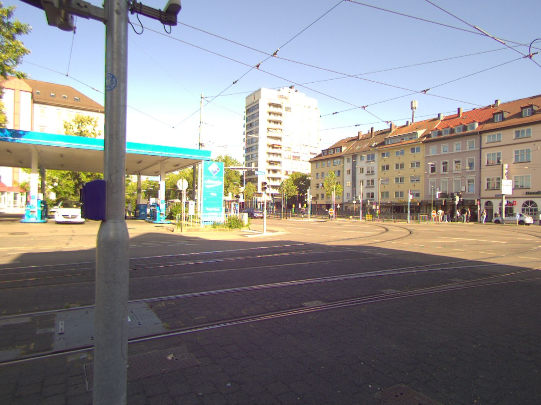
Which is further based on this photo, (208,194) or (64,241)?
(208,194)

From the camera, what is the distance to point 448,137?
60.6m

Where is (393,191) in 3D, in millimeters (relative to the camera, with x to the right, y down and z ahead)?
(25493, -2117, 70306)

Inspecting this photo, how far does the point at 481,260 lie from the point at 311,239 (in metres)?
6.08

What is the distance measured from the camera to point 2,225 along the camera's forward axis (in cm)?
1595

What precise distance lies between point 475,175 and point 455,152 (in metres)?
5.22

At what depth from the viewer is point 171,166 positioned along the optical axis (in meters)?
30.5

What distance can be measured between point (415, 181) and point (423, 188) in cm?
209

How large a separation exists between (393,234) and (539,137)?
4696 centimetres

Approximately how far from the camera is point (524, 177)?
5103cm

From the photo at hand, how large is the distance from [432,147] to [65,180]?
6081 centimetres

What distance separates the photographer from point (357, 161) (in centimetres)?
7826

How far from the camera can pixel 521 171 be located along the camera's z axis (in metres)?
51.3

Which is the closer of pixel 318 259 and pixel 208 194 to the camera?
pixel 318 259

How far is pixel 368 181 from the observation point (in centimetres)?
7554

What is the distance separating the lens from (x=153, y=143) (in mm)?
21924

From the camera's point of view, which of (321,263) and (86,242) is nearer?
(321,263)

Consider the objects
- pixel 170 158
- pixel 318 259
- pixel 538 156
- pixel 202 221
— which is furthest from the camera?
pixel 538 156

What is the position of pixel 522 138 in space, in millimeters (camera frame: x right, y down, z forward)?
(37473, -9201, 51195)

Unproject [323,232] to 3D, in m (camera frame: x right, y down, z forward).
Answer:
(2.85, 1.57, 18.05)

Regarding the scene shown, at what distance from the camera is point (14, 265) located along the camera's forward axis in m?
6.88

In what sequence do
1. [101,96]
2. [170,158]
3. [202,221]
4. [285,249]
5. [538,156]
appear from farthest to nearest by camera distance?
[538,156]
[170,158]
[202,221]
[285,249]
[101,96]

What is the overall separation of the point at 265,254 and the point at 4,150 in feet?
74.2
